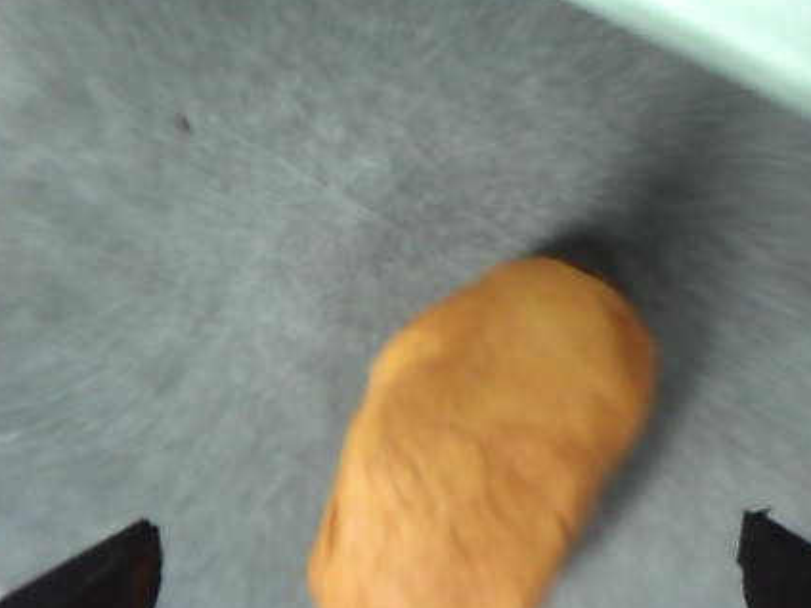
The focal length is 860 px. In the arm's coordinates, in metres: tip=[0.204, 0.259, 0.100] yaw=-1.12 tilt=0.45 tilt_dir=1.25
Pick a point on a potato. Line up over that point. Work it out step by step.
Potato: at (482, 467)
Where the gripper would land: (512, 494)
Offset right in the picture ≈ -0.005 m
Offset up in the picture ≈ 0.005 m
Picture right, in the arm's axes = (cos(yaw), sin(yaw)) = (cos(-1.12), sin(-1.12)) = (0.436, -0.900)
Picture up, in the arm's axes = (-sin(yaw), cos(yaw)) = (0.900, 0.436)
Move = offset right × picture right + offset up × picture up = -0.005 × (0.436, -0.900) + 0.005 × (0.900, 0.436) = (0.002, 0.007) m
New position = tip + move = (0.204, 0.259) + (0.002, 0.007) = (0.206, 0.266) m
Length of the move = √(0.002² + 0.007²) = 0.007 m
Lined up before the move (within 0.02 m)? 0.007 < 0.02, so yes
